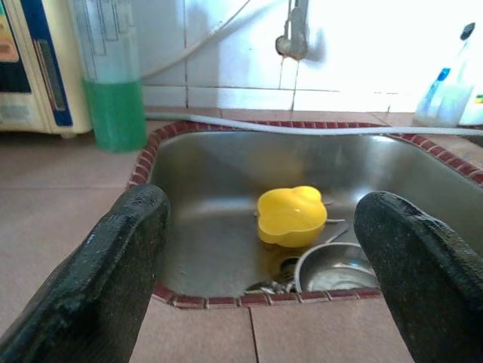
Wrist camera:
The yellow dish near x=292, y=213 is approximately 0.104 metres in width.
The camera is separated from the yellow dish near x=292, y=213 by 0.476 metres.
